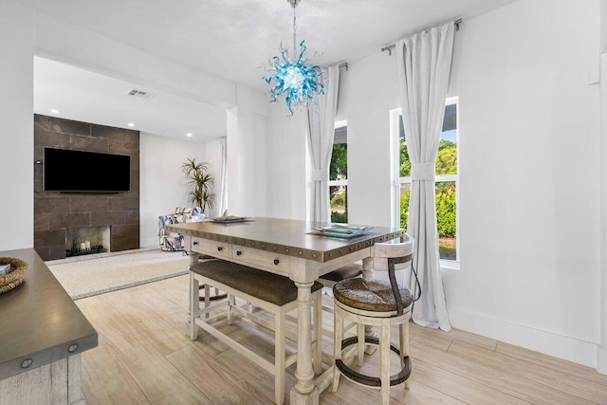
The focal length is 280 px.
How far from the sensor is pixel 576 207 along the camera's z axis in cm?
197

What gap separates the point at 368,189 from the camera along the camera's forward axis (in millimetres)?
3021

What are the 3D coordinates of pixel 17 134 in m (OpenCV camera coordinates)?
(-2.24, -0.54, 2.18)

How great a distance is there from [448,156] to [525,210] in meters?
0.77

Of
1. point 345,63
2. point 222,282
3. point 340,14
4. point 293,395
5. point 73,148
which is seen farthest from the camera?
point 73,148

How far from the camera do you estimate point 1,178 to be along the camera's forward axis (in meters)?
2.11

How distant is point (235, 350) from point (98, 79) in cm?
364

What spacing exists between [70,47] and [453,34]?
3.34 metres

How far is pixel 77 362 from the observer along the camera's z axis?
57 centimetres

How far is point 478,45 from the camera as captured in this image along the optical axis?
2344 millimetres

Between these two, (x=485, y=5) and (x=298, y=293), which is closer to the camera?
(x=298, y=293)

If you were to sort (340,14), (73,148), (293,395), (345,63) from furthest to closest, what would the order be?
1. (73,148)
2. (345,63)
3. (340,14)
4. (293,395)

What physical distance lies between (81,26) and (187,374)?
3026 mm

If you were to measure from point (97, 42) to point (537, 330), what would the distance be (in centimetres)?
445

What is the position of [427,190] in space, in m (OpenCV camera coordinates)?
(1.13, -0.11, 2.53)

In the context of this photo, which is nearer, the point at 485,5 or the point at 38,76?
the point at 485,5

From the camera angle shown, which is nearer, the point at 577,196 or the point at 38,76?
the point at 577,196

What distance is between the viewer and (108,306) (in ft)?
9.54

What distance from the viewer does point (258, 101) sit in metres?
4.00

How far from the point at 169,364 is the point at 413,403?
1.58 metres

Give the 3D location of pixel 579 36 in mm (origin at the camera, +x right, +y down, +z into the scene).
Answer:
(1936, -1166, 1950)

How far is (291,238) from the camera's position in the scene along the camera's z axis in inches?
61.3

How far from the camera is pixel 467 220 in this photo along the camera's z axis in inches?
95.9
